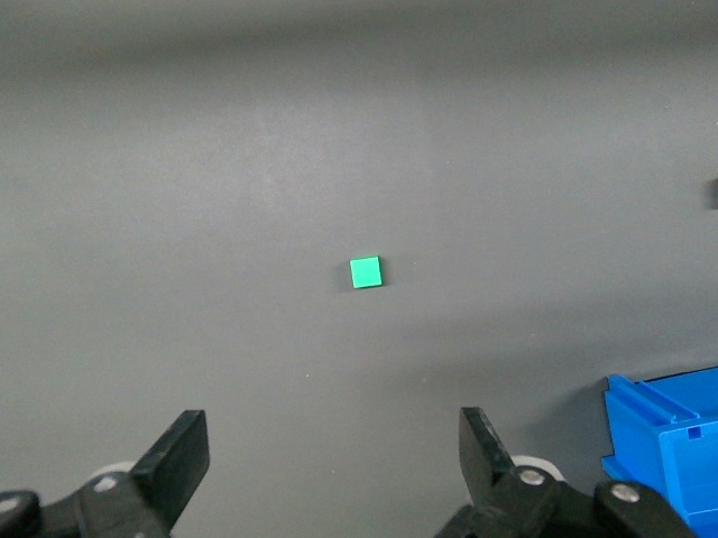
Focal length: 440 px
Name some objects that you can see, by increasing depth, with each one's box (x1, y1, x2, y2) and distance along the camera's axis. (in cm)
blue plastic bin: [602, 368, 718, 538]; 45.4 cm
green cube: [350, 256, 383, 288]; 56.4 cm

